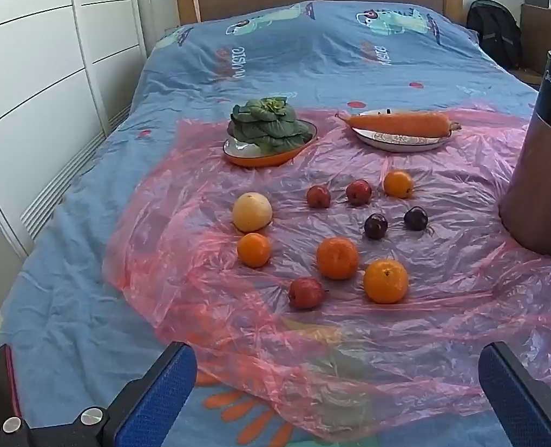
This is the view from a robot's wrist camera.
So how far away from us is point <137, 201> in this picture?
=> 497 millimeters.
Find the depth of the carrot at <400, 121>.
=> 542 millimeters.
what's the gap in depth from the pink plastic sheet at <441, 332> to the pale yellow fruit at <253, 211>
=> 156 millimeters.
